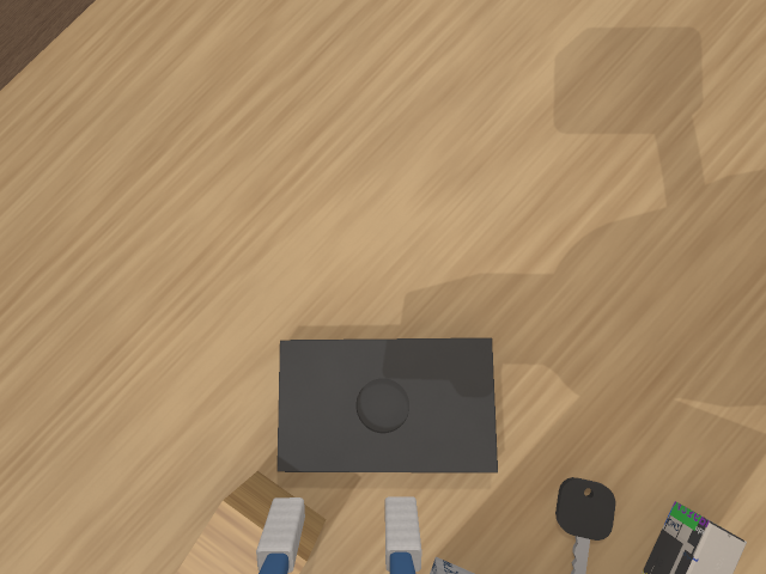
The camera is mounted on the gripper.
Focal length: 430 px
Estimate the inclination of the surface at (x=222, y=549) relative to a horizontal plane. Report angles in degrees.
0

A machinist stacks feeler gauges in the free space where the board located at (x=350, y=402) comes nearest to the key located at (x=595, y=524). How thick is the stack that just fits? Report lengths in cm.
3.0

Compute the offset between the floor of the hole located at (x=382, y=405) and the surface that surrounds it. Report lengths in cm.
0.4

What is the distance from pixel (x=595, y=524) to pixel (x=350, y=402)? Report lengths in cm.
11.5

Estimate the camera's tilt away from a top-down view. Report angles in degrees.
8

